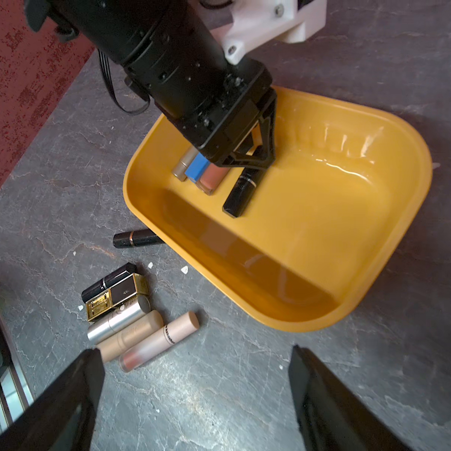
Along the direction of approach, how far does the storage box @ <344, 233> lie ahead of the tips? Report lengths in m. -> 0.131 metres ahead.
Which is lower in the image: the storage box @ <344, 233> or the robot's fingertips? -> In the image, the robot's fingertips appear lower than the storage box @ <344, 233>.
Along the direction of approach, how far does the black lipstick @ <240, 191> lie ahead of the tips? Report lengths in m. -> 0.184 metres ahead.
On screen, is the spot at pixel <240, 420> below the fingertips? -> Yes.
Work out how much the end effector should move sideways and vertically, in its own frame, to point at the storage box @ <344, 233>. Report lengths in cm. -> Move the gripper 13.1 centimetres right and 2.1 centimetres down.
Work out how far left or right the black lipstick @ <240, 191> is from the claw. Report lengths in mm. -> About 48 millimetres right.
